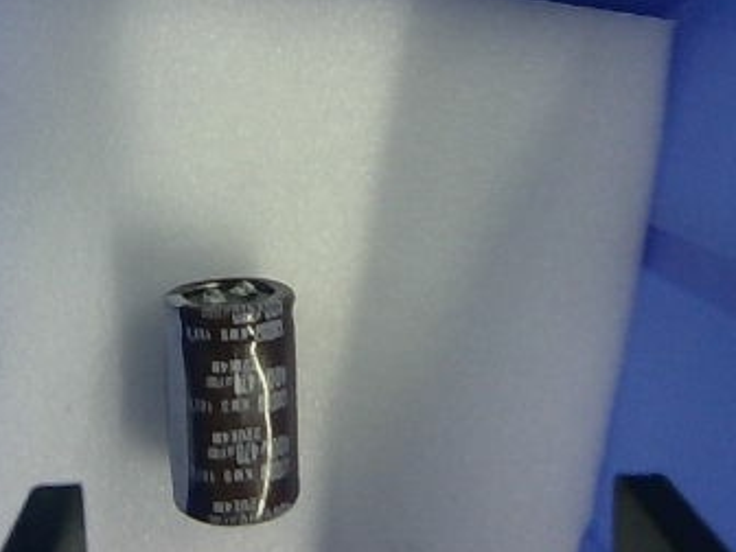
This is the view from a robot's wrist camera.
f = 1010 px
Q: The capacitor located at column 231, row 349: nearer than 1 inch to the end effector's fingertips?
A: no
